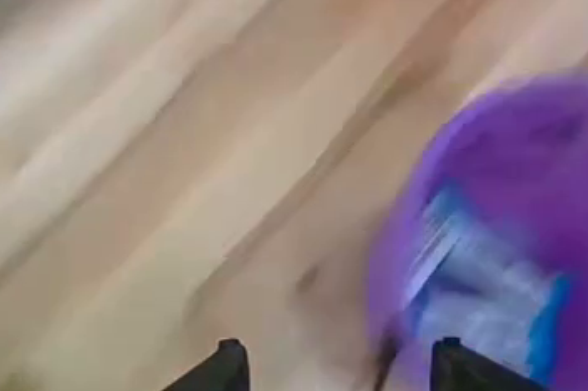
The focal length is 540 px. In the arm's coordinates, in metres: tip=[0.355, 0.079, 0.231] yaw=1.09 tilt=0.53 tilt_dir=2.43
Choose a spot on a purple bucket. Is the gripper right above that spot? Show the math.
Purple bucket: at (587, 171)
Going straight down, the gripper lands at: (260, 361)
Offset right in the picture ≈ 0.175 m
Offset up in the picture ≈ 0.104 m
Picture right, in the arm's axes = (cos(yaw), sin(yaw)) = (cos(1.09), sin(1.09)) = (0.462, 0.887)
Picture up, in the arm's axes = (-sin(yaw), cos(yaw)) = (-0.887, 0.462)
Move = offset right × picture right + offset up × picture up = 0.175 × (0.462, 0.887) + 0.104 × (-0.887, 0.462) = (-0.011, 0.203) m
Target = tip + move = (0.355, 0.079) + (-0.011, 0.203) = (0.344, 0.282) m
Length of the move = √((-0.011)² + 0.203²) = 0.203 m
Lined up (within 0.02 m)? 0.203 ≥ 0.02, so no
